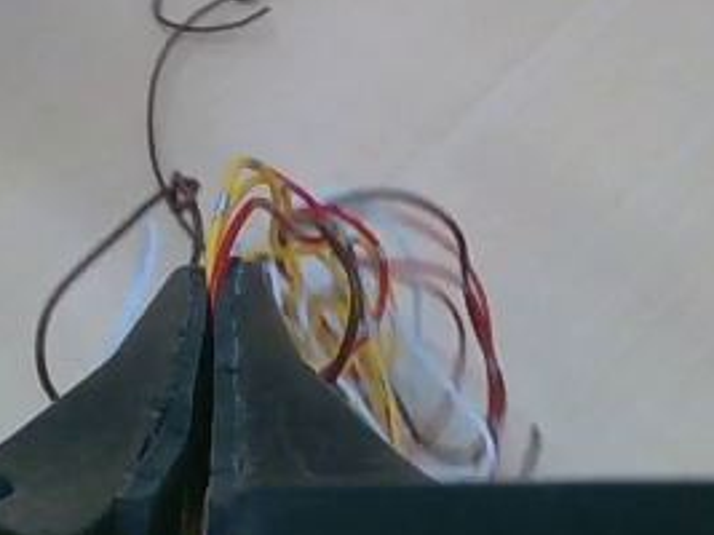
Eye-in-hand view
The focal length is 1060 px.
How far does the spot at [348, 143] lie from the point of view of this shot in cm?
34.0 cm

Along the viewing direction, how far away is the spot at [340, 14] in cm?
36.0 cm

Is it more than 68 cm from the camera to the spot at [605, 375]?
Nope

